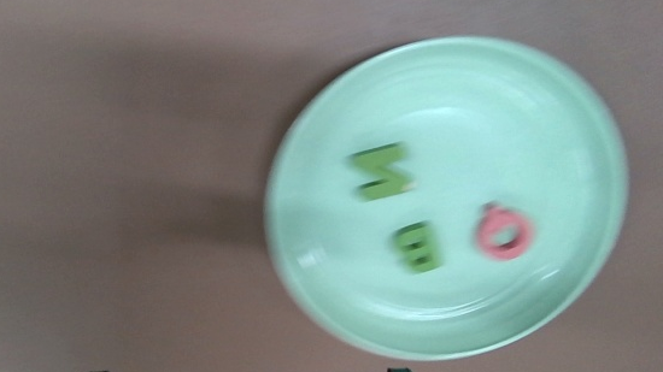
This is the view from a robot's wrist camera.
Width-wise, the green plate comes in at 19.9 centimetres.
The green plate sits 28.5 centimetres from the camera.
